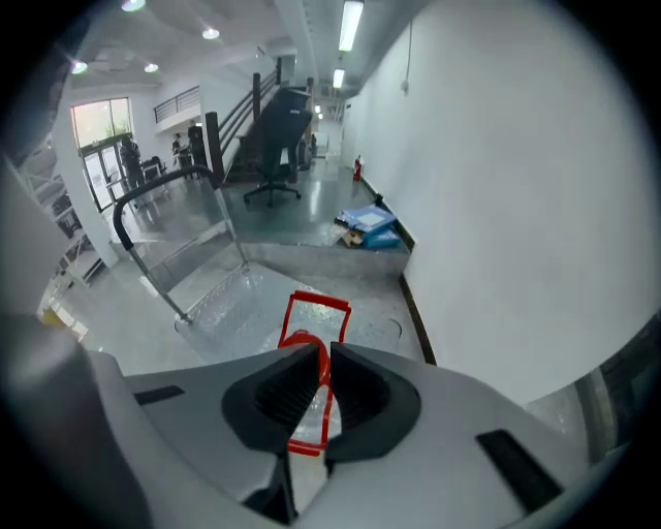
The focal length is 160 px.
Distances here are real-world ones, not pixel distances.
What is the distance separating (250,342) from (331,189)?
2.122 meters

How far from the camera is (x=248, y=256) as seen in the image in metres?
1.114

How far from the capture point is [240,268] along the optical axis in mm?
945

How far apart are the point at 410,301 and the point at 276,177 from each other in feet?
5.425

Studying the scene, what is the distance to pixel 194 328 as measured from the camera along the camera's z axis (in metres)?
0.637

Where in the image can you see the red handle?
[321, 299]

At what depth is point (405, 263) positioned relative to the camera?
1.142 meters

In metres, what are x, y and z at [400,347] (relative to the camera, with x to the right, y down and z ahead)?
(0.438, 0.497, 0.846)

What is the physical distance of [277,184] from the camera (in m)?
1.719

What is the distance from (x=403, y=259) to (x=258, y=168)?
1545 millimetres

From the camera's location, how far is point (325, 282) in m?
1.190

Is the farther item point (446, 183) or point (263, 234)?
point (263, 234)

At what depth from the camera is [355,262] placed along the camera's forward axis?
113.9cm

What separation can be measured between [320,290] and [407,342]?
0.682 metres

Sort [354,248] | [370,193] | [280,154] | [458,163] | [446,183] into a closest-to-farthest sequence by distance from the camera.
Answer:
[458,163]
[446,183]
[354,248]
[280,154]
[370,193]

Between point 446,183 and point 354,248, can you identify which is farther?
point 354,248

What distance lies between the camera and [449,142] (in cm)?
60.4

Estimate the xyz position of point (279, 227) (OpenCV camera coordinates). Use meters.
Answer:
(-0.397, -0.311, 1.213)
